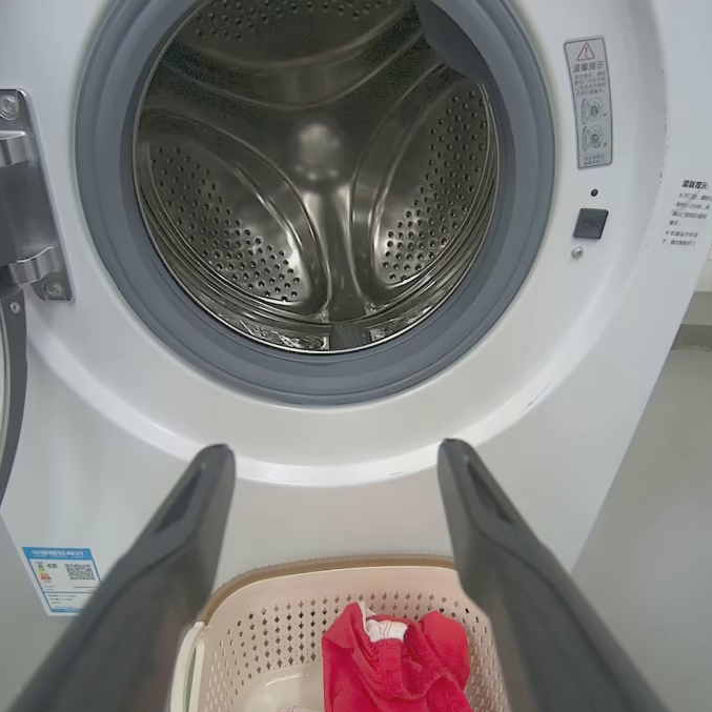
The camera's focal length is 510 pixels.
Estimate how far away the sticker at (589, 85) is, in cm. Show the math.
Physical size ≈ 7.9 cm
Opposite edges: (584, 39), (599, 166)
Size in pixels = √((599 - 584)² + (166 - 39)²) = 128 px
Depth = focal length × physical size / size in pixels = 510 × 7.9 / 128 = 31.5 cm
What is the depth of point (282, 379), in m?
0.457
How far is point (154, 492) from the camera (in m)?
0.465
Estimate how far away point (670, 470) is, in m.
0.934
